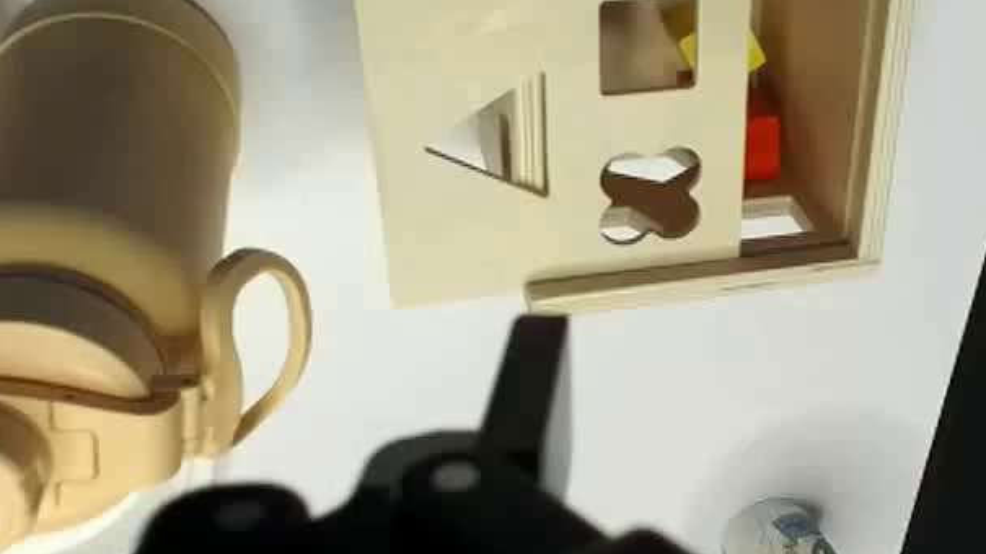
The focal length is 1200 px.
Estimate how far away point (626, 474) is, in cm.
68.4
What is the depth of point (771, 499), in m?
0.73
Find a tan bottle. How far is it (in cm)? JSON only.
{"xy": [52, 294], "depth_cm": 30.6}
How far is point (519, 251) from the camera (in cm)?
43.6
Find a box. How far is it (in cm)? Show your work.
Position in the image: (523, 126)
Edges: (368, 105), (903, 54)
Apparent size = √((903 − 368)² + (105 − 54)²) = 537 px
Physical size ≈ 18.7 cm
Distance = focal length × physical size ÷ apparent size = 1200 × 18.7 ÷ 537 = 41.8 cm
